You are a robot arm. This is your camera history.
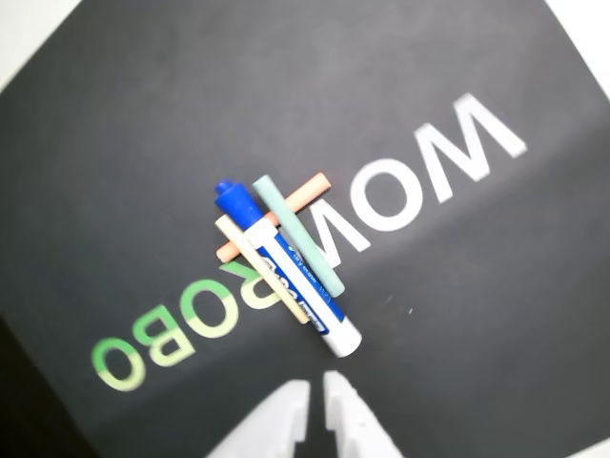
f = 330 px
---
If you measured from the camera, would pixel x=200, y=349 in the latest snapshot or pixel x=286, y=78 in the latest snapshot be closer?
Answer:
pixel x=286, y=78 in the latest snapshot
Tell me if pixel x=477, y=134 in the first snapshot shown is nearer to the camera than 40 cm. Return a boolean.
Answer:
true
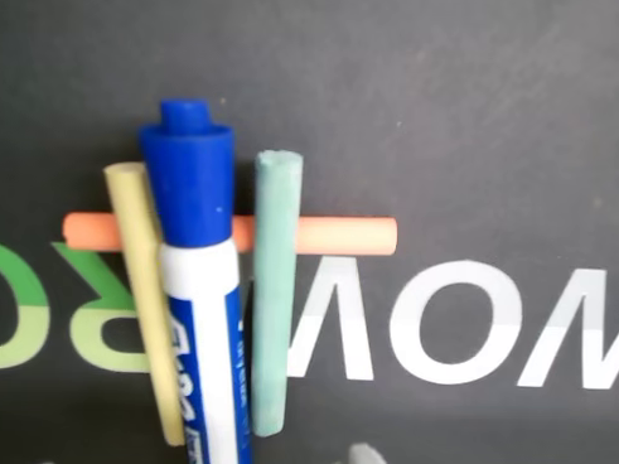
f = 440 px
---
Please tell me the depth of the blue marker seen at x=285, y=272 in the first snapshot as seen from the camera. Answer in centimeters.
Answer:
18.1 cm
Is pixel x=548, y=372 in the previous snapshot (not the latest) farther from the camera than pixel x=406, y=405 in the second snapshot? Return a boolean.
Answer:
true
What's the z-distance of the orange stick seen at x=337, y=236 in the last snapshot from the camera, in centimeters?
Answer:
10.8 cm
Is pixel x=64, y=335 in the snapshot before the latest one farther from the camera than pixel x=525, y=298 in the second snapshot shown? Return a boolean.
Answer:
true
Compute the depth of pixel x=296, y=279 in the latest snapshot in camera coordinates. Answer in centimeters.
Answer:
12.0 cm
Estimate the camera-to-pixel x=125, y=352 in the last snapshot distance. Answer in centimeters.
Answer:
12.6 cm
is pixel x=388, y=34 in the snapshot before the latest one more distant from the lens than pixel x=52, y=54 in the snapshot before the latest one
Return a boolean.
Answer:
false
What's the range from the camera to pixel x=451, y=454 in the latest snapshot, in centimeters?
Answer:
13.8 cm
